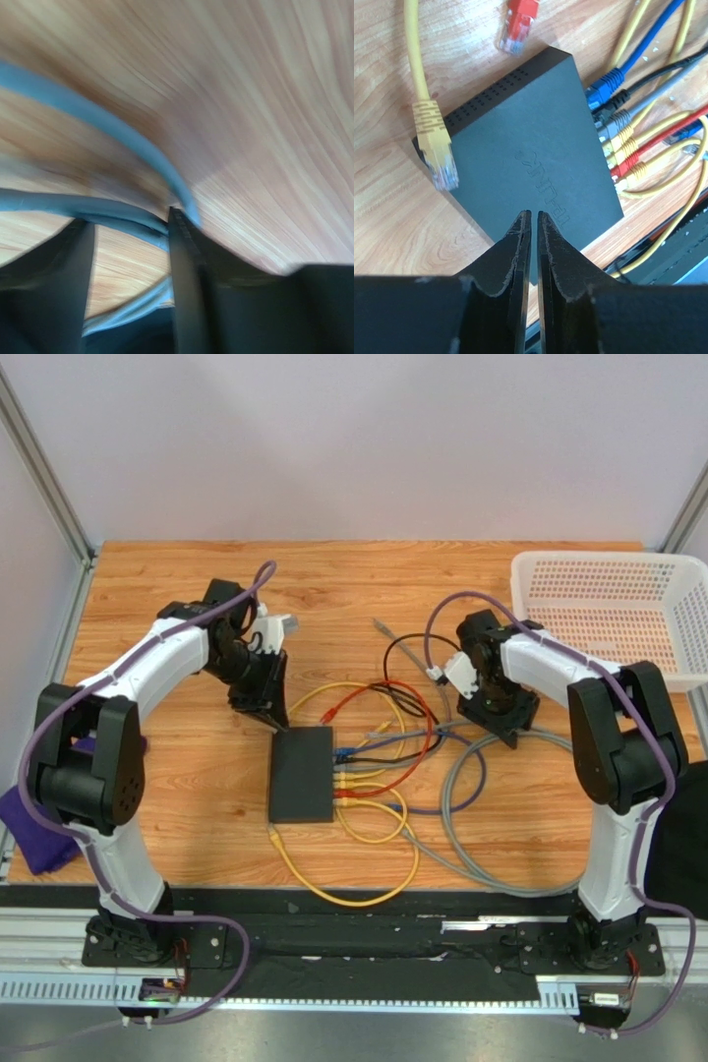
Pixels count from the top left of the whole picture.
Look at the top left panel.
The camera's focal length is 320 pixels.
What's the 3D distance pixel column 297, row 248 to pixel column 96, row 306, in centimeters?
They're about 17.3 centimeters apart.

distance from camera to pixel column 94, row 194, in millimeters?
134 millimeters or so.

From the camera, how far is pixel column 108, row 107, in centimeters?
Around 9.9 centimeters.

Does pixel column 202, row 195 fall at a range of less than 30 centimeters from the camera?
Yes.

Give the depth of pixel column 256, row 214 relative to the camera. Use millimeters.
About 196 millimeters.

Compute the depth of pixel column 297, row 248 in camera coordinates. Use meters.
It's 0.267 meters away.

